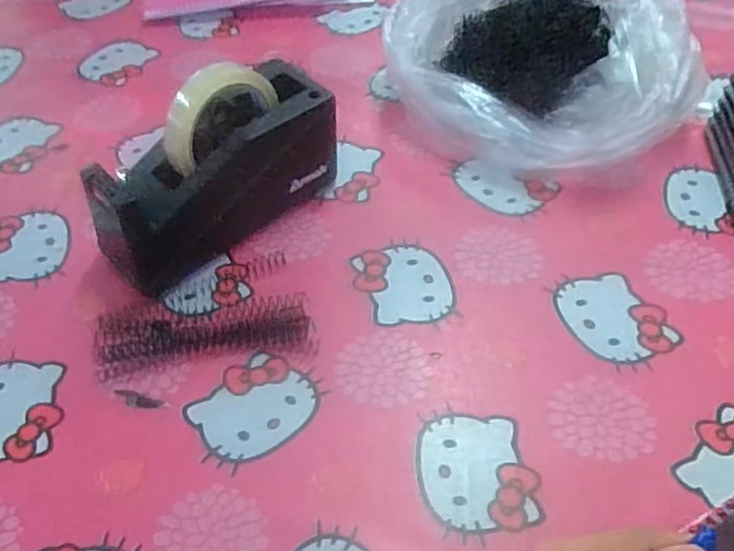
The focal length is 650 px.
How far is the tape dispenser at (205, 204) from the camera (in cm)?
51.7
